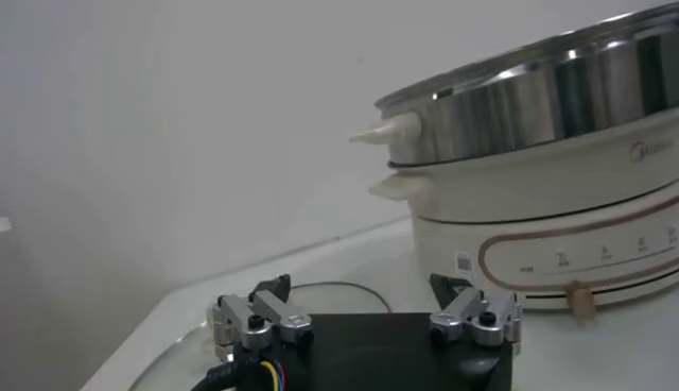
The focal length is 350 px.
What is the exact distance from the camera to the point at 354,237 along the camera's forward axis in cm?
69.0

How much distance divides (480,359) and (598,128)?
205 millimetres

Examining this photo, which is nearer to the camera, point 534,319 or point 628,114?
point 628,114

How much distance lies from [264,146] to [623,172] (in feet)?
1.81

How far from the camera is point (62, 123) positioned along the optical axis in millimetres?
612

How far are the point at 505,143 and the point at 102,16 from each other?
68.8 centimetres

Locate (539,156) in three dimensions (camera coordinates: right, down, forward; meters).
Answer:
(0.147, -0.031, 0.259)

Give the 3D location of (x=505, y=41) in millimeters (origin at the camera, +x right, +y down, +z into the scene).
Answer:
(325, -312, 691)

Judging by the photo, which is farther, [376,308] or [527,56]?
[376,308]

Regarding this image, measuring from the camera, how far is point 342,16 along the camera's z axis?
64.7 cm

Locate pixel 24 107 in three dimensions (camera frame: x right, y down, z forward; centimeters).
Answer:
(-55.3, -15.7, 60.0)

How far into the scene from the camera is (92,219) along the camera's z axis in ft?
2.12

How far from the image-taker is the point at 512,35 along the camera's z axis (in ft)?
2.27

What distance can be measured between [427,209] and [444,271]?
0.06 m

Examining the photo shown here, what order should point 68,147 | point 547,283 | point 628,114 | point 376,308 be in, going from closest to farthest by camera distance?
1. point 628,114
2. point 547,283
3. point 376,308
4. point 68,147

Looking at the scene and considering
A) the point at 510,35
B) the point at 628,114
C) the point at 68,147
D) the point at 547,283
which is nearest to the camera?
the point at 628,114

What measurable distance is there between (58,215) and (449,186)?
2.299 ft

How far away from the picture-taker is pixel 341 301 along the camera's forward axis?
43.8 cm

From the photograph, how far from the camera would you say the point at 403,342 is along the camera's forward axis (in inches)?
5.56

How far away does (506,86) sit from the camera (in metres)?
0.26

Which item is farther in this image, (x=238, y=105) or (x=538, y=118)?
(x=238, y=105)

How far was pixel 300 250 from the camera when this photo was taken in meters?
0.71

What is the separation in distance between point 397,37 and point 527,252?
0.52 metres
